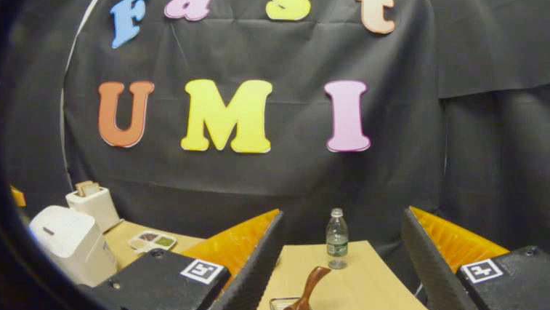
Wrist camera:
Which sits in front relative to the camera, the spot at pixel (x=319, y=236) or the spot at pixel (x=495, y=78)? It's the spot at pixel (x=495, y=78).
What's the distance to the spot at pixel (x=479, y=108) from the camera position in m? It's roughly 0.599 m from the lens.
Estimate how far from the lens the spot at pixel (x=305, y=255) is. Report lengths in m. It's roughly 0.712 m from the lens.
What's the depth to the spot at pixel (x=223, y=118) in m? I'd say 0.874 m.
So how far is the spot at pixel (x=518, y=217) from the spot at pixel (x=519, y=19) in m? Close to 0.804 m.
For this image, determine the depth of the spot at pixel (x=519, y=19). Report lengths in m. Roughly 0.315 m.
